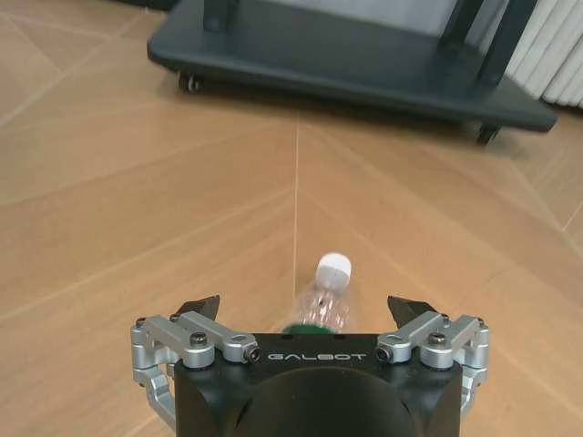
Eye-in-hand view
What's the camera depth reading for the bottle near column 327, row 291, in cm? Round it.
Approximately 35 cm
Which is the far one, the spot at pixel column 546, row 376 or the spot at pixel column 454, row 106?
The spot at pixel column 454, row 106
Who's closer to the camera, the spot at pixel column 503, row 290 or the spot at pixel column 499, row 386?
The spot at pixel column 499, row 386
